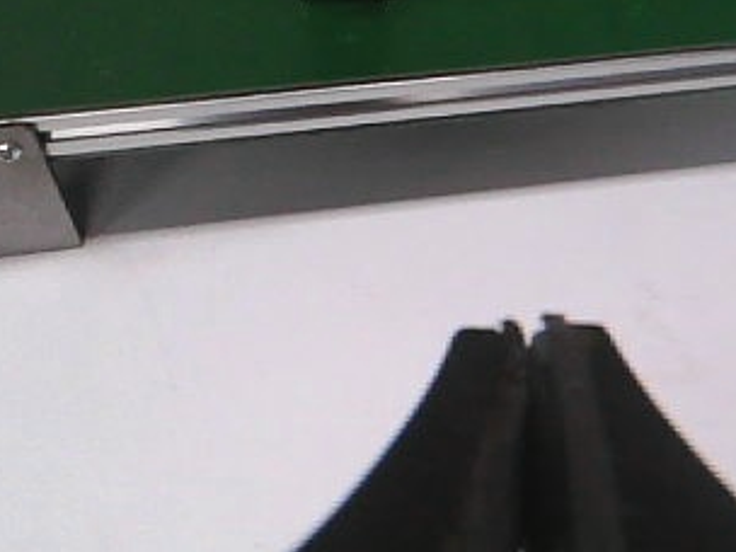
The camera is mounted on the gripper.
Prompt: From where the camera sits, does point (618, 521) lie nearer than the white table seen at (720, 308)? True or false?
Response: True.

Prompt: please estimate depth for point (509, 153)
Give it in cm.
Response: Around 42 cm.

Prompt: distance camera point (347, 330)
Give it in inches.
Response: Approximately 15 in.

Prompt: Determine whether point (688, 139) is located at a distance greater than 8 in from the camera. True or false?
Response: True.

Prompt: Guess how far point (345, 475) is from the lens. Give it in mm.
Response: 369 mm.

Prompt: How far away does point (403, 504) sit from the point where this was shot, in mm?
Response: Approximately 86 mm.

